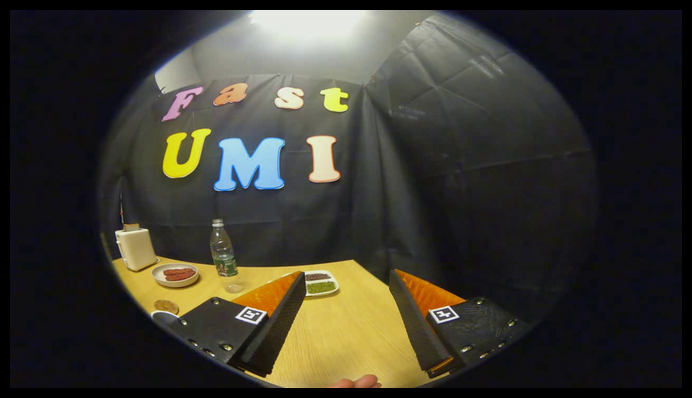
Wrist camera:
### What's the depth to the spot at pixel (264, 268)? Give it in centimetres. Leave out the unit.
53.2

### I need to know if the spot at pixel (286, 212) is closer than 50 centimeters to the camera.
No

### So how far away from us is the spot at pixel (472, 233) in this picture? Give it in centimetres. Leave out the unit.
45.8

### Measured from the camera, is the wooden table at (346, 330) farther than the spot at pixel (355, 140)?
No

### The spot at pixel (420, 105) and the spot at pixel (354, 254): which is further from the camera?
spot at pixel (354, 254)

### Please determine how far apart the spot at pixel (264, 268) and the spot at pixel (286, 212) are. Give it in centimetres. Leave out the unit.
31.1

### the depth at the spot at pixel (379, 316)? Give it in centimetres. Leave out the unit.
26.1

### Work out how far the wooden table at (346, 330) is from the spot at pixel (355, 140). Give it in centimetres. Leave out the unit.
94.6

